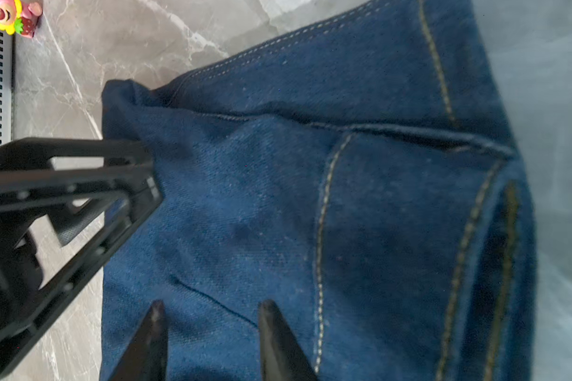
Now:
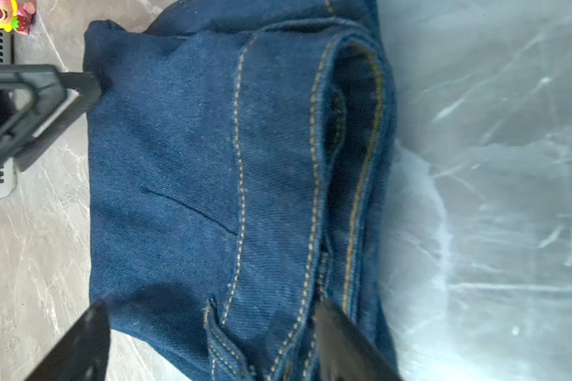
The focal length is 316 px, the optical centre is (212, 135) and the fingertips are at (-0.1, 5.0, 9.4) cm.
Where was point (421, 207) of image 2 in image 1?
out of view
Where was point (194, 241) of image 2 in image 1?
[237, 350]
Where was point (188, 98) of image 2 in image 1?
[245, 188]
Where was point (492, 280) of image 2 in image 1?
out of view
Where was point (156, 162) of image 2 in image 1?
[193, 249]
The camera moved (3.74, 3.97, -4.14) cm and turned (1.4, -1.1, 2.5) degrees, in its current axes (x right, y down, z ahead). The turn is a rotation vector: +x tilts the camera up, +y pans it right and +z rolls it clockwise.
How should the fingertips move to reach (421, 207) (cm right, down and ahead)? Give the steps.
Match in image 1: out of view, so can't triangulate
Depth: about 13.1 cm
Right of the camera: about 8.7 cm
Down from the camera: about 2.8 cm
From the fingertips = (right, down, depth) - fingertips = (8.7, 2.8, 13.1) - (-0.1, 5.0, 9.4) = (8.8, -2.2, 3.7) cm
Between the fingers? no
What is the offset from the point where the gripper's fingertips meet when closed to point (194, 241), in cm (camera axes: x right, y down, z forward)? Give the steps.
Match in image 1: (237, 350)
Lens distortion: small
Without the rotation = (237, 350) rotated by (-1.4, 1.1, -2.5) degrees = (253, 360)
Parallax in y = 360 - 241 = 119 px
Pixels from centre = 360 - 135 = 225 px
Depth = (focal length * move down - pixels from centre * move ahead) / parallax = (316 * 3.97 - 225 * (-4.14)) / 119 = (1254.52 - (-931.5)) / 119 = 2186.02 / 119 = 18.4 cm
Right of the camera: about -1.0 cm
Down from the camera: about 5.7 cm
From the fingertips = (right, down, depth) - fingertips = (-1.0, 5.7, 18.4) - (-0.1, 5.0, 9.4) = (-0.9, 0.7, 9.0) cm
Between the fingers? no
